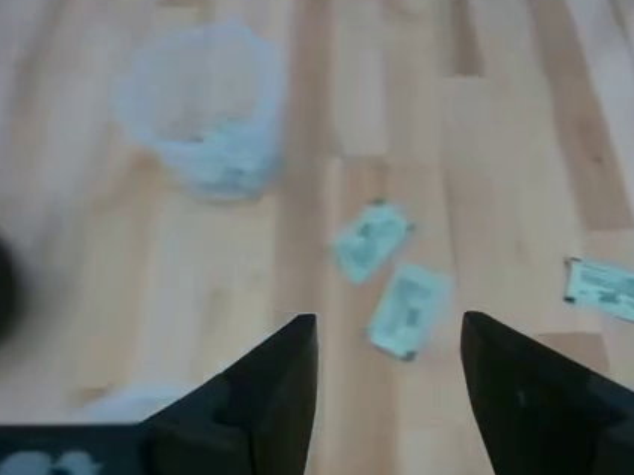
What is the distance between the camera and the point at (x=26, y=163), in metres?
0.412 metres
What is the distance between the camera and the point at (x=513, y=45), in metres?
0.423 metres
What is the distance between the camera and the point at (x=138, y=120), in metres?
0.315 metres
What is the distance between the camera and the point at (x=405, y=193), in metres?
0.363 metres
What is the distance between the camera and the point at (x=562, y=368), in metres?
0.073 metres
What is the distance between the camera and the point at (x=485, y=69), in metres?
0.412 metres
